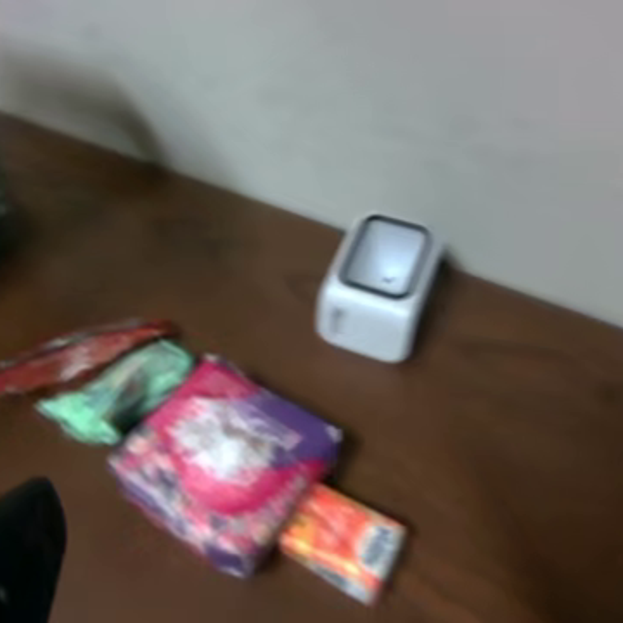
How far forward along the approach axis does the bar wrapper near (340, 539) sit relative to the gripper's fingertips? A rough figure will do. 21 centimeters.
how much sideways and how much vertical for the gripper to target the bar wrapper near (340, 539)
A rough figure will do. Right 0 centimeters / down 23 centimeters.
